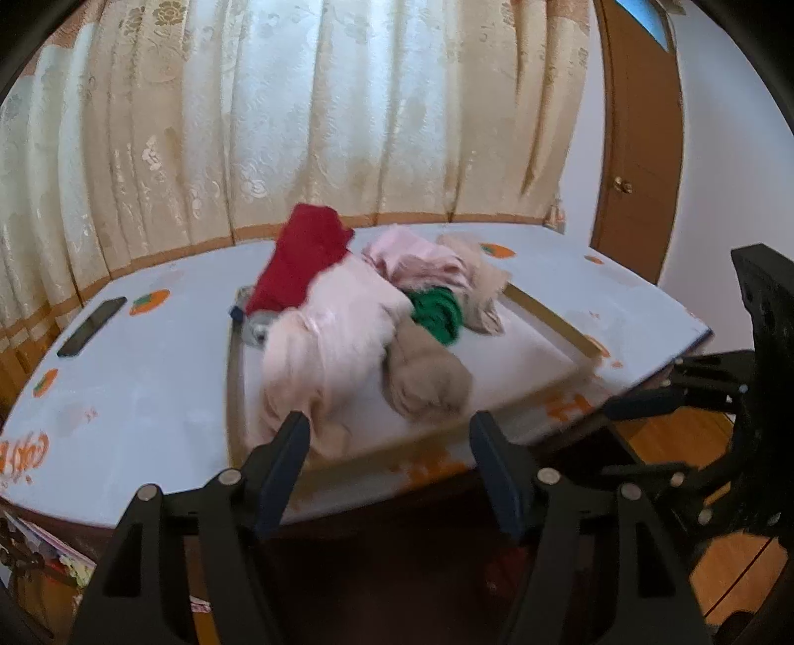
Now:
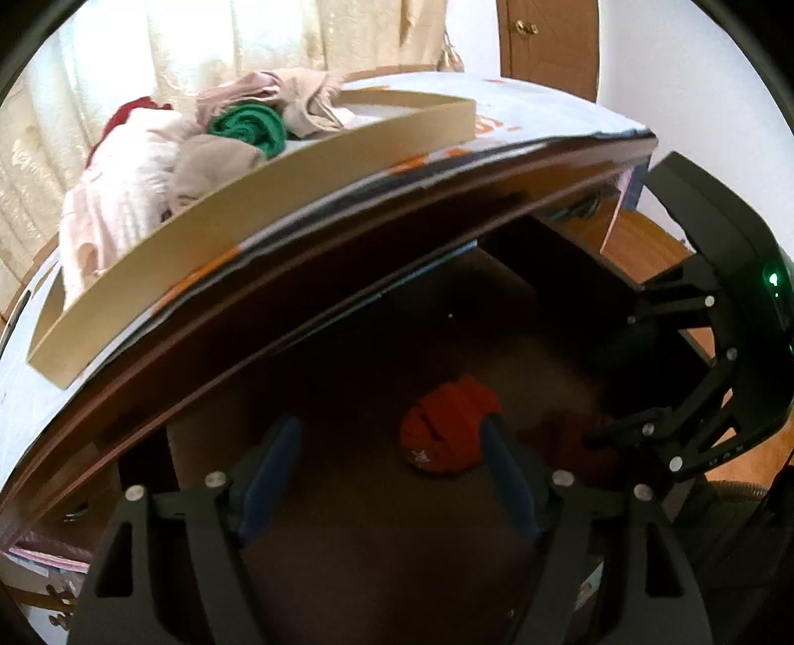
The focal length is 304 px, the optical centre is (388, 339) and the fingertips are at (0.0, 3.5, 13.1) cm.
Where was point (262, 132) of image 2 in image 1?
[448, 321]
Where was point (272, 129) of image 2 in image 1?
[456, 323]
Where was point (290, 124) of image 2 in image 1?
[465, 314]
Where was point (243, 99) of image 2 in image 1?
[439, 284]
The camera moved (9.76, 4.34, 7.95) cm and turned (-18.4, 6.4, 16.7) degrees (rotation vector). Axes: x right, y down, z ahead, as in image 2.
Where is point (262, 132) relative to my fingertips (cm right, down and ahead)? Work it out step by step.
In image 1: (448, 321)
Lens distortion: too large to triangulate
Depth ≈ 17.2 cm
Right of the camera ≈ -9.3 cm
Down from the camera ≈ -15.3 cm
Offset = (right, down, depth) - fingertips = (-9.3, -15.3, 17.2) - (0.0, 3.5, 13.1) = (-9.3, -18.8, 4.1) cm
Would the fingertips close on that exact spot? no
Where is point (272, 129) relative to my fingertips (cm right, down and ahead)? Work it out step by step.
In image 1: (456, 323)
Lens distortion: too large to triangulate
Depth ≈ 17.1 cm
Right of the camera ≈ -8.5 cm
Down from the camera ≈ -15.3 cm
Offset = (right, down, depth) - fingertips = (-8.5, -15.3, 17.1) - (0.0, 3.5, 13.1) = (-8.5, -18.8, 4.0) cm
Would the fingertips close on that exact spot? no
